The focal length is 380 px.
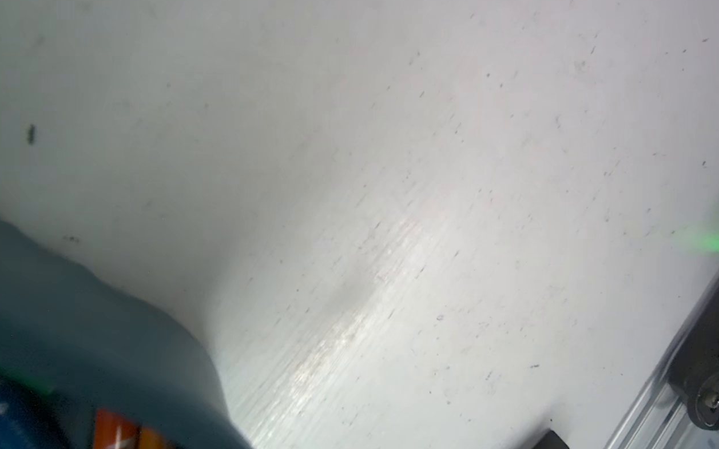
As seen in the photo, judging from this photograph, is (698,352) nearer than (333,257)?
No

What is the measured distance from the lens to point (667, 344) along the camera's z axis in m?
0.21

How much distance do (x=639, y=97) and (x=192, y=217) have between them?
189 mm

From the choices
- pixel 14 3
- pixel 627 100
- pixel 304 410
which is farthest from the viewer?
pixel 627 100

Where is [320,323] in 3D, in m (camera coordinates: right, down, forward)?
(-0.013, 0.033, 0.133)

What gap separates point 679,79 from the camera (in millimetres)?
175

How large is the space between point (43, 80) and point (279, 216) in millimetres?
61

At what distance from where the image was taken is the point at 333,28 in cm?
12.1

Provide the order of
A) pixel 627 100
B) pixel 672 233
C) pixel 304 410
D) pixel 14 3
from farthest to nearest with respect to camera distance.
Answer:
pixel 672 233 → pixel 627 100 → pixel 304 410 → pixel 14 3

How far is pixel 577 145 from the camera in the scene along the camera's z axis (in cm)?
16.0

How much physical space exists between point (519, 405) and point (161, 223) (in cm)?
16.6

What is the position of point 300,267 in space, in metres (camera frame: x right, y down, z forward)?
(-0.019, 0.014, 0.128)

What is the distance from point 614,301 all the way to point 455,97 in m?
0.13

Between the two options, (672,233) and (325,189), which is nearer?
(325,189)

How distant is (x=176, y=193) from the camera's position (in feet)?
0.38

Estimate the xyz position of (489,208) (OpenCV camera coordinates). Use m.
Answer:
(0.052, -0.005, 0.150)

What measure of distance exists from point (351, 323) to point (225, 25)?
92 mm

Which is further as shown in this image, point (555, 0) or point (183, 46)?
point (555, 0)

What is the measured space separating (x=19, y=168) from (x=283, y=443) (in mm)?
106

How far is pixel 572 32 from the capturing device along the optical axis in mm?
150

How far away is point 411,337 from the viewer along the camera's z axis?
146mm

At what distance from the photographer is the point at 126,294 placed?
0.11 m

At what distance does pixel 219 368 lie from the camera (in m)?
0.12
